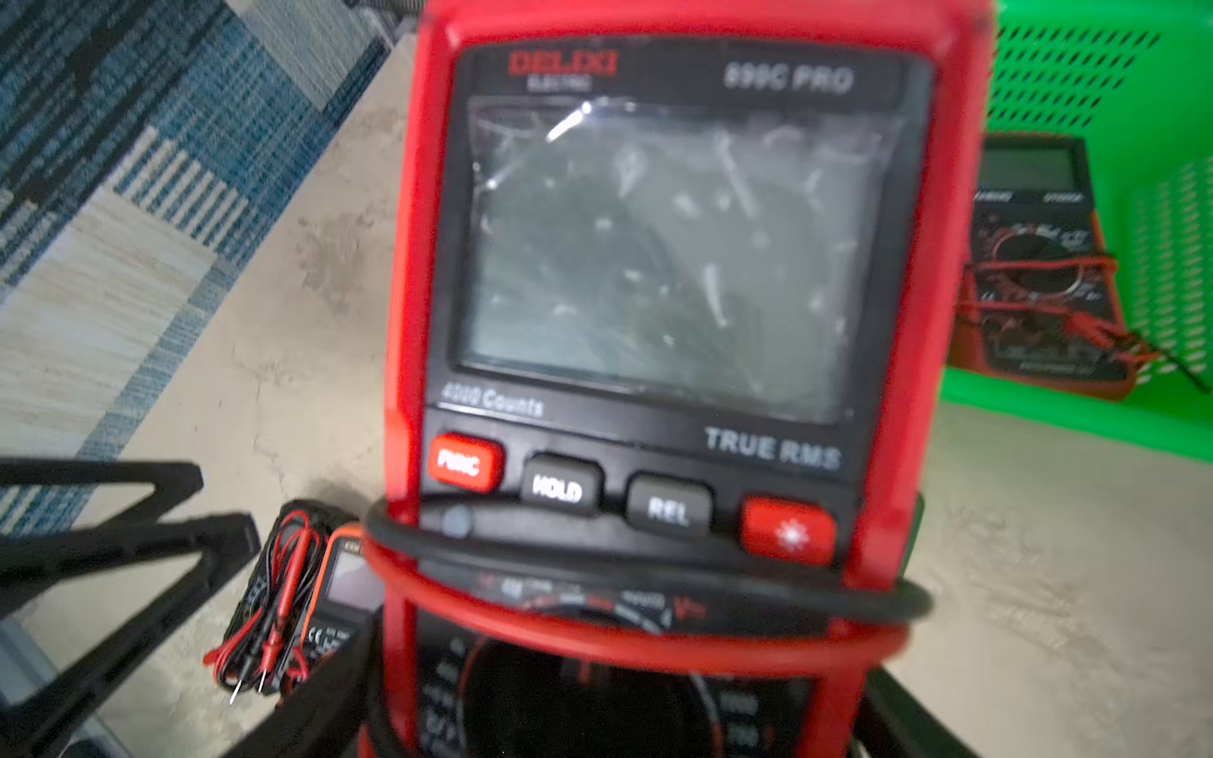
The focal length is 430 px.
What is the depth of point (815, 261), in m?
0.062
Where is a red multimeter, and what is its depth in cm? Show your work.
Location: (688, 187)
Edges: (389, 345), (934, 403)
Size in pixels = √((934 − 389)² + (403 − 345)²) = 548 px
True size ≈ 8.2 cm
Distance from the camera = focal length × true size ÷ size in pixels = 430 × 8.2 ÷ 548 = 6.4 cm
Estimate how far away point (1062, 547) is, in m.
0.263
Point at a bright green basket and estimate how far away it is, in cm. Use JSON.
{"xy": [1101, 67], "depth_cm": 28.2}
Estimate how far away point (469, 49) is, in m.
0.069
